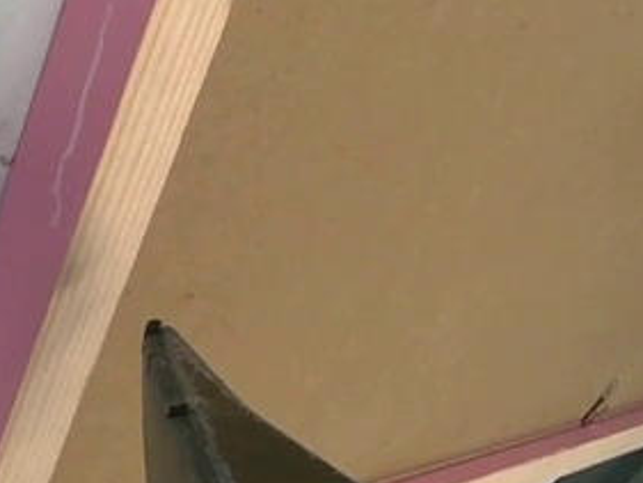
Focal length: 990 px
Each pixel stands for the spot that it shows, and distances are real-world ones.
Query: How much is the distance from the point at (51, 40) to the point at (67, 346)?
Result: Estimated: 5.3 centimeters.
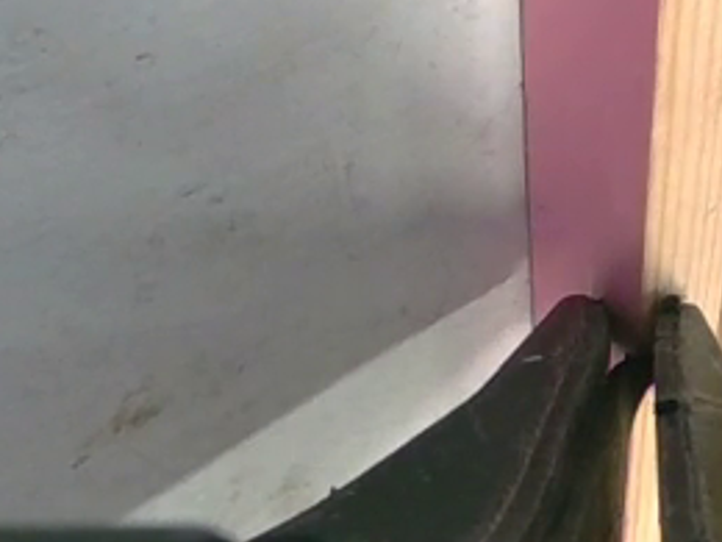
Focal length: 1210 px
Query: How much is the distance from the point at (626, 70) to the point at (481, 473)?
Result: Estimated: 4.7 centimeters.
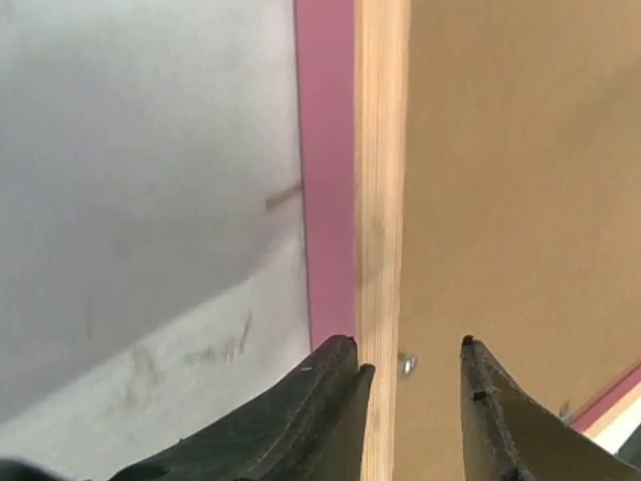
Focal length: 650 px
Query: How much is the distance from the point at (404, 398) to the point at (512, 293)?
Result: Estimated: 5.8 centimeters.
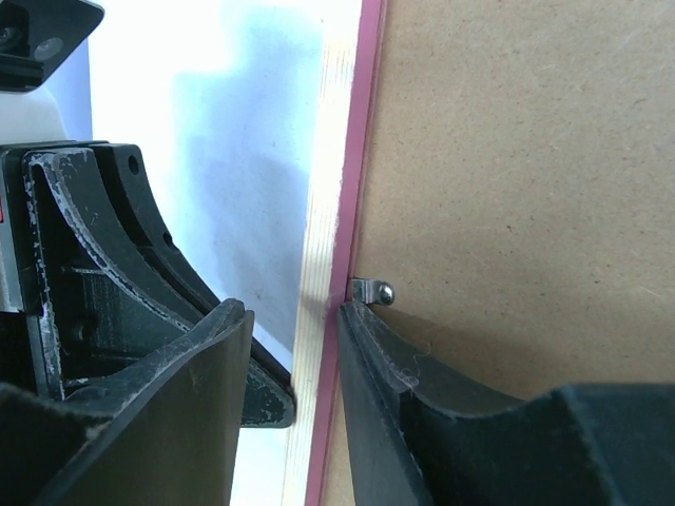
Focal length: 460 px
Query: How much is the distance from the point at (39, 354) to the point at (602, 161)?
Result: Estimated: 16.8 centimeters.
